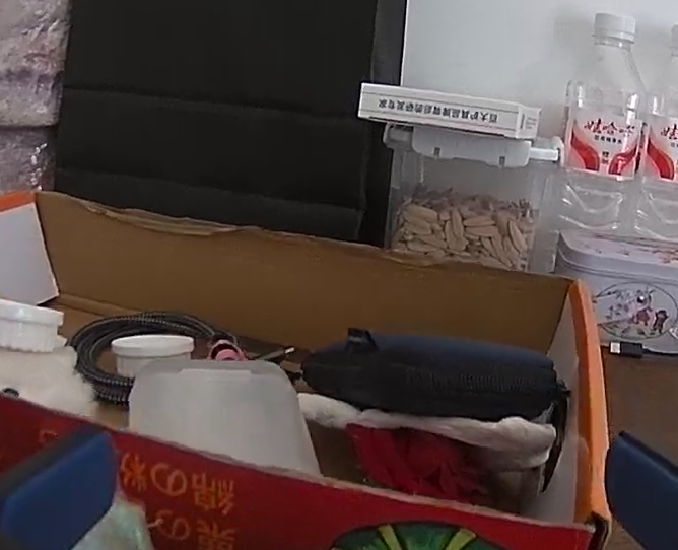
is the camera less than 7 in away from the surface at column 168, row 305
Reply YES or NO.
NO.
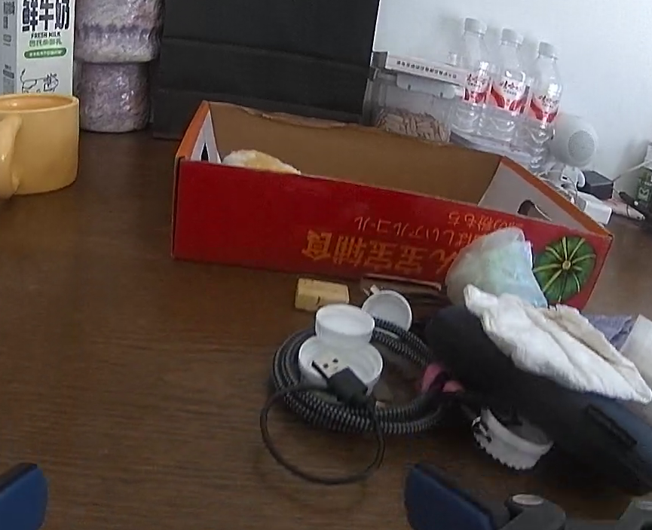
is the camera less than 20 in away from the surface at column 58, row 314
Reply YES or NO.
YES.
